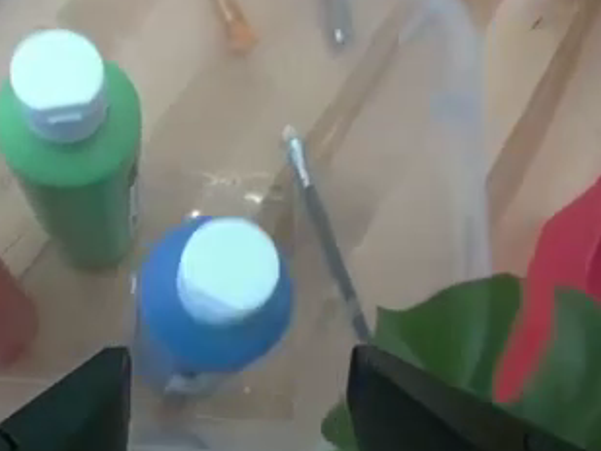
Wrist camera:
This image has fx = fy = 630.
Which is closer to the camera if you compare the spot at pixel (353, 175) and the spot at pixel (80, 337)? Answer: spot at pixel (80, 337)
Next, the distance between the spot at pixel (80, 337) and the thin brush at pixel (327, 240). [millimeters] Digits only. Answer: 145
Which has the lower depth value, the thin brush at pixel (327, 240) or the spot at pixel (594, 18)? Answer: thin brush at pixel (327, 240)
